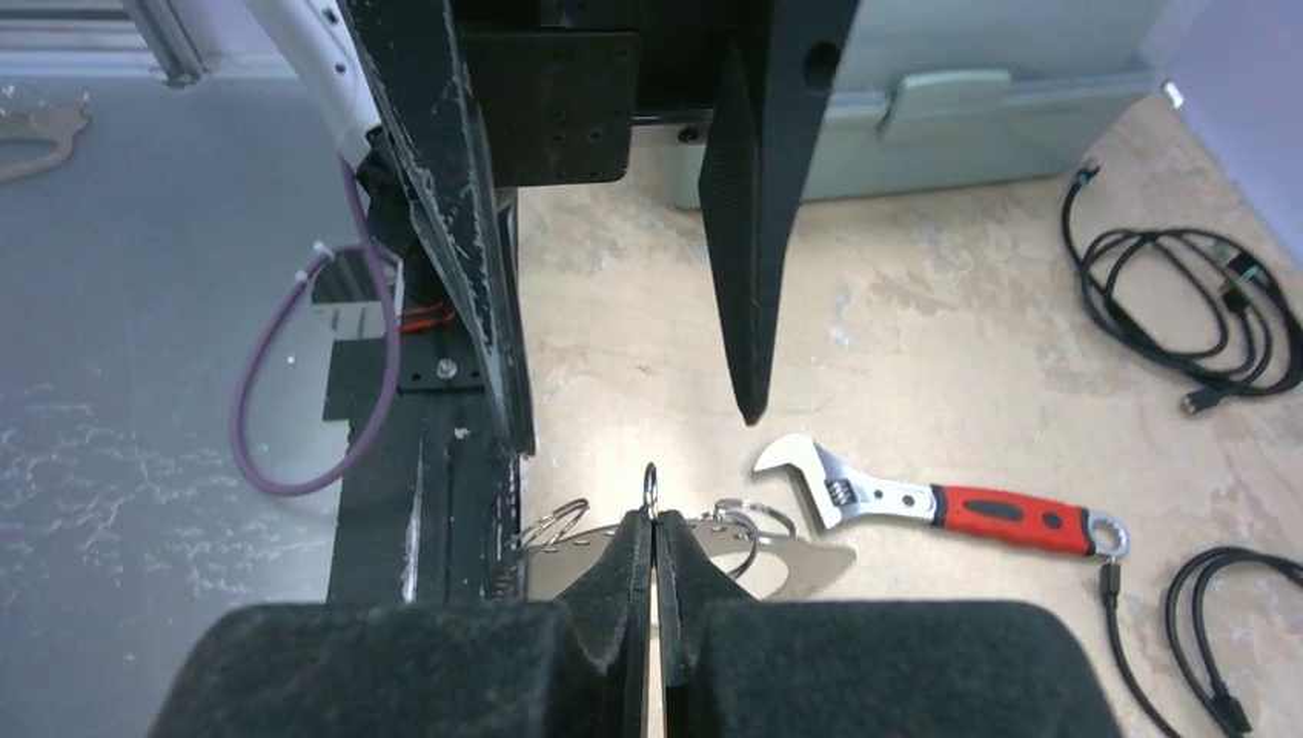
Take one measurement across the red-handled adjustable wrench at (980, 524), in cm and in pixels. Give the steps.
True size ~ 24.0 cm
Opposite edges: (754, 466), (1103, 556)
Size in the image = sqrt((1103 - 754)**2 + (556 - 466)**2) = 360 px
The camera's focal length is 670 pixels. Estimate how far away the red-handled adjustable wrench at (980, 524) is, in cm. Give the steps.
Distance from the camera = focal length * true size / size in the image = 670 * 24.0 / 360 = 44.7 cm
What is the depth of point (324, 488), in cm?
42.5
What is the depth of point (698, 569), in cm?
9.5
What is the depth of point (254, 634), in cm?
3.3
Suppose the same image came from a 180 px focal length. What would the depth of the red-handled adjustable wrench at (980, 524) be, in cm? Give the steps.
Distance from the camera = focal length * true size / size in the image = 180 * 24.0 / 360 = 12.0 cm
